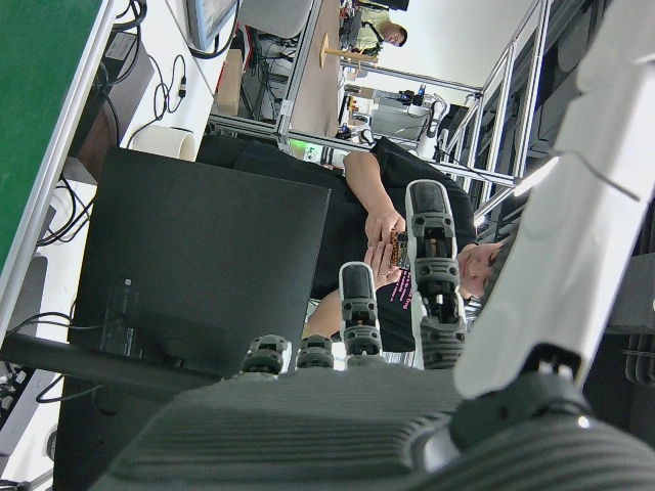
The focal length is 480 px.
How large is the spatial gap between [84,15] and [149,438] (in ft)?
0.884

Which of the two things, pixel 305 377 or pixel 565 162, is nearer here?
pixel 565 162

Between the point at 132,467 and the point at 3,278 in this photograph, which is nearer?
the point at 132,467

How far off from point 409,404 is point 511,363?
0.068ft

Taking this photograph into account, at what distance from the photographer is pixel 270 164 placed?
123.4 centimetres

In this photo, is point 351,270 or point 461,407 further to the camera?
point 351,270

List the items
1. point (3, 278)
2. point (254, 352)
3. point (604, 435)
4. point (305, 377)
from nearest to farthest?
point (604, 435)
point (305, 377)
point (254, 352)
point (3, 278)

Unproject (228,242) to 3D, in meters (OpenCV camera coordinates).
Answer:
(-0.134, -0.008, 0.633)

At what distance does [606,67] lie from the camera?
0.269 ft

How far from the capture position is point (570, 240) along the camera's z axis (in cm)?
7.7

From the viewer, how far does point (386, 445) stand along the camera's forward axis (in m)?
0.077

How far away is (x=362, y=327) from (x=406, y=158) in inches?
44.90

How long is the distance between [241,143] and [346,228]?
1.195 ft

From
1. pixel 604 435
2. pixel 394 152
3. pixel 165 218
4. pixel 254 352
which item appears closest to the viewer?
pixel 604 435

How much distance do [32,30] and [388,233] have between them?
2.947ft

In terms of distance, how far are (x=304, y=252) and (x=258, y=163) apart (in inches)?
25.93

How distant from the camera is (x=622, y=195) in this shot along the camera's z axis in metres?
0.077

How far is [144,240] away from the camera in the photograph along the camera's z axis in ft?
2.113

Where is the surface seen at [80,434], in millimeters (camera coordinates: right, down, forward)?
(-353, 264, 671)

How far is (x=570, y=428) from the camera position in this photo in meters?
0.067

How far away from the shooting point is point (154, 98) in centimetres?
94.8

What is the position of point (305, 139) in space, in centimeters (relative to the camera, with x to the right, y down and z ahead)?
(-11.6, -53.7, 233.7)

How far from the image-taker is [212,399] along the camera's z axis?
94 millimetres
